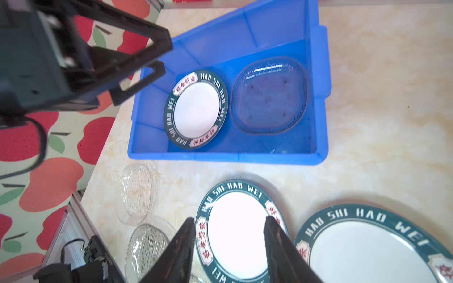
If this photo were placed immediately to the left of another photo, would the lettered plate near 356,243 be closer to the join than to this photo's outer edge?
Options: no | yes
Answer: yes
Suppose the photo fades out column by column, beginning on the left. Is the lettered plate near 356,243 gone before the middle of the picture?
Options: no | yes
Answer: no
